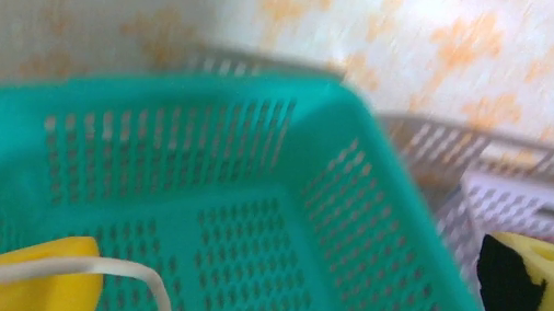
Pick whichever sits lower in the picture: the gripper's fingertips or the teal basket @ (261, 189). the gripper's fingertips
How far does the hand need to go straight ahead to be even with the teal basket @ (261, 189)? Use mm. 218
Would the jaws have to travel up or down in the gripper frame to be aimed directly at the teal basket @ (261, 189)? down
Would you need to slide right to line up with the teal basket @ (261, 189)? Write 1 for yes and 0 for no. 0
